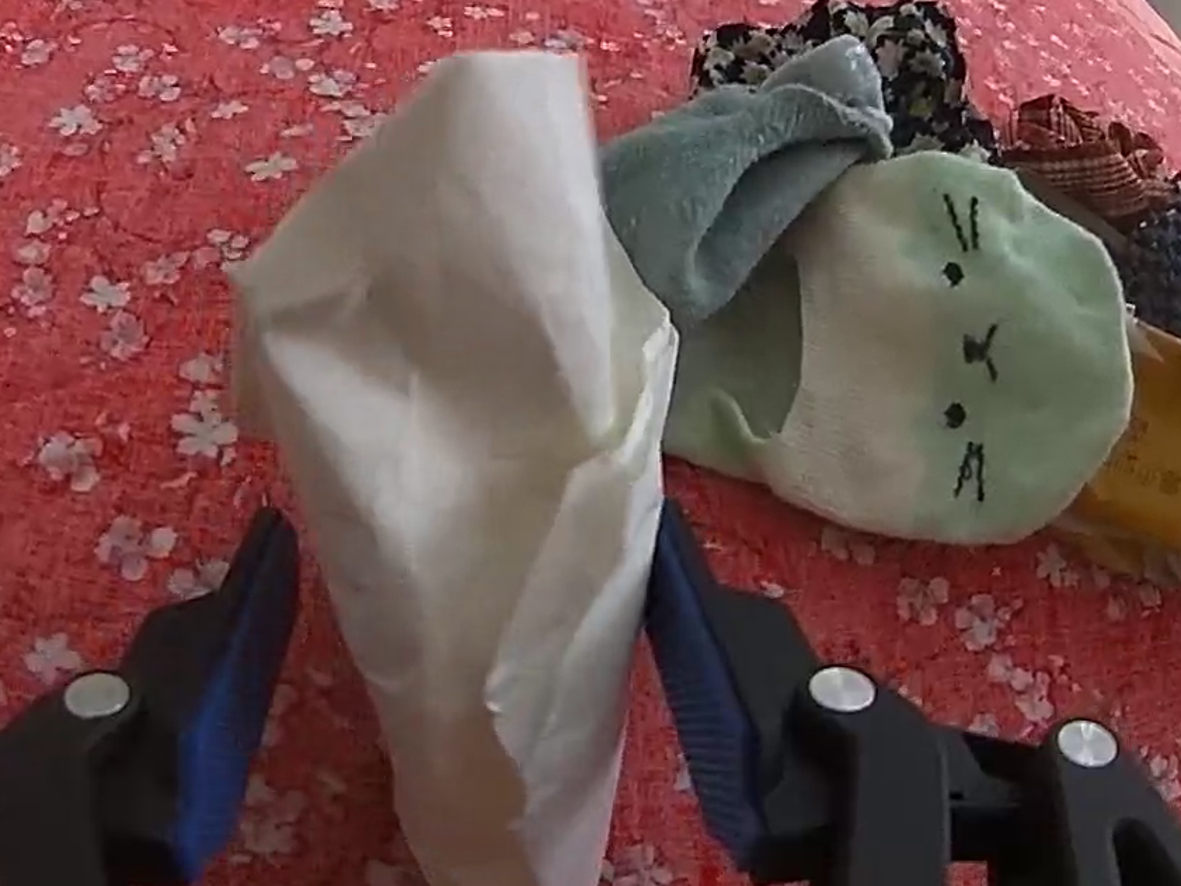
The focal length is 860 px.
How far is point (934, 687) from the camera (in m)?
0.135
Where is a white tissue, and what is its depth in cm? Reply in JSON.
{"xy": [456, 360], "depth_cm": 9.6}
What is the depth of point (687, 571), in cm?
9.7
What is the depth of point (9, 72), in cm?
20.3
